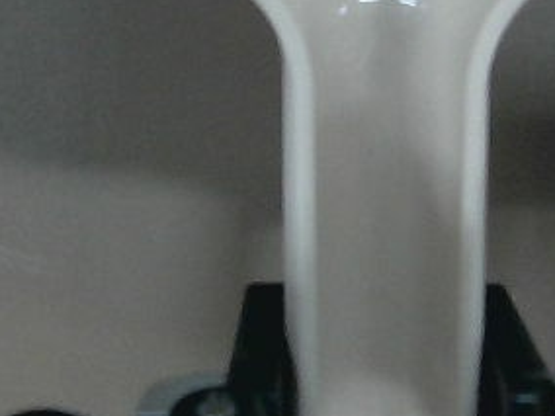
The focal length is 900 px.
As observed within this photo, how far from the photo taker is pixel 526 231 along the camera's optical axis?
21.1 cm

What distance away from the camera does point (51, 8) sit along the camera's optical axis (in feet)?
0.665

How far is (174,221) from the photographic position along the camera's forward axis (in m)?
0.213

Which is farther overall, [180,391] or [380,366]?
[380,366]

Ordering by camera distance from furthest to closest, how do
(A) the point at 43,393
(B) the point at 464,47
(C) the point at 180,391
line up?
(A) the point at 43,393, (B) the point at 464,47, (C) the point at 180,391

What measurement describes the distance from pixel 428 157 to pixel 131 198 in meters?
0.085

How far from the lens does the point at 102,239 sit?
215 mm

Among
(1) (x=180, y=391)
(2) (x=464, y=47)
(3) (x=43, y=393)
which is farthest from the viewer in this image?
(3) (x=43, y=393)

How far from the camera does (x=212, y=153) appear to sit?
209mm

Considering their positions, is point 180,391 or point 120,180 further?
point 120,180

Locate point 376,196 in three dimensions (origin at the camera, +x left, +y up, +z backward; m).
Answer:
(-0.017, 0.002, -0.156)

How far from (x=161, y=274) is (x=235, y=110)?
43 millimetres

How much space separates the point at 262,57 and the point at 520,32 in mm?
59

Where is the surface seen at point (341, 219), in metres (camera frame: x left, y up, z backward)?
(-0.011, -0.002, -0.155)

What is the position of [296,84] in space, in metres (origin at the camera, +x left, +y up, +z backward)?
(-0.003, 0.020, -0.146)

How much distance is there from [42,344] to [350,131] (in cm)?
10.7

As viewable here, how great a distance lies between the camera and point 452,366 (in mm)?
149

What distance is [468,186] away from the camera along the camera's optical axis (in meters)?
0.150

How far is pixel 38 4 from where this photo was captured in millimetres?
203

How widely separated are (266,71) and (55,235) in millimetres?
63

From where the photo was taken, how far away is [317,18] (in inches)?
5.94

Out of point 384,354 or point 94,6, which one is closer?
point 384,354
